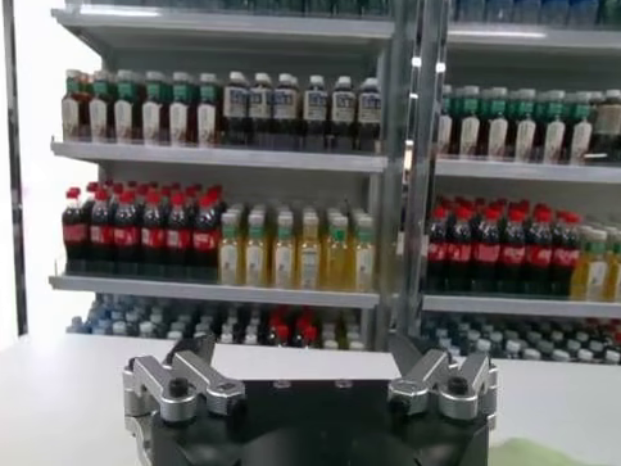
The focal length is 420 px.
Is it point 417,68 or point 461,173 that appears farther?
point 461,173

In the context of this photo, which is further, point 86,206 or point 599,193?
point 599,193

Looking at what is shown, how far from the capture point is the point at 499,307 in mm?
1151

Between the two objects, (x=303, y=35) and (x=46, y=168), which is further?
(x=46, y=168)

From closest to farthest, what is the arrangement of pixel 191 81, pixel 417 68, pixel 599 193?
pixel 417 68
pixel 191 81
pixel 599 193

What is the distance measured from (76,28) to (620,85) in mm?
1688

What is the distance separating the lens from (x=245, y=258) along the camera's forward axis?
114.0cm

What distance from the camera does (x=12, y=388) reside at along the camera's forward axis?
1.429 ft

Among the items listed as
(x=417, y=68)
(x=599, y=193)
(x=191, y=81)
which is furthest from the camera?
(x=599, y=193)

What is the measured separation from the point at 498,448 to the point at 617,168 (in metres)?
1.027

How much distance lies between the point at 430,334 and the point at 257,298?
554 mm

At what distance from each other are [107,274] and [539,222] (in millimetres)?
1176

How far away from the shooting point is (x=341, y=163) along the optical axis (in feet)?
3.623

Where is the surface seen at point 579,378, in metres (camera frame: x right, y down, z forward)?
(0.352, 0.190, 0.577)

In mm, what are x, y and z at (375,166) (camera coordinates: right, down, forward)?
(164, -171, 1109)

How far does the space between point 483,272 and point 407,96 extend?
0.513m

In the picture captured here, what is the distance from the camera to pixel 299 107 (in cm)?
113.2

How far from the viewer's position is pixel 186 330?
1.199 m

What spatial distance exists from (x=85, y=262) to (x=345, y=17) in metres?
0.969

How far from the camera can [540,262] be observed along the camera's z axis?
46.04 inches

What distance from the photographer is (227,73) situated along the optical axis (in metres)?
1.403

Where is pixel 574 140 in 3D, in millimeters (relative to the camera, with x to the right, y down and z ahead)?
(690, -242, 1166)

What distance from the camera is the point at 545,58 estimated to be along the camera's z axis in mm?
1268
